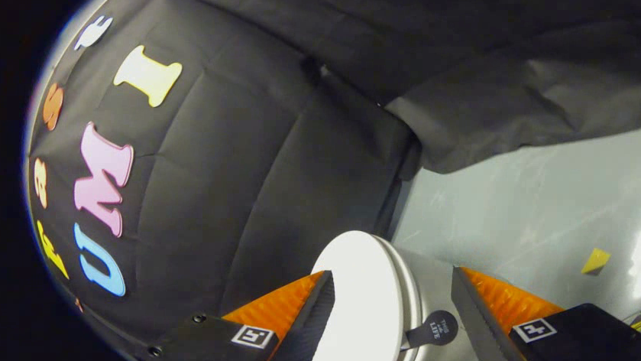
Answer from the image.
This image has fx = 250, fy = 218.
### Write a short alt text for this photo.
Gripper at a round metal container near colourful letters

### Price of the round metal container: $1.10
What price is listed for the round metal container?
$1.10

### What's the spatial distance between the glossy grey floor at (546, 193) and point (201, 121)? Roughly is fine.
88 cm

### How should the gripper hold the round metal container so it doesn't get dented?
Gently, with even pressure

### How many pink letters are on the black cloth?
One

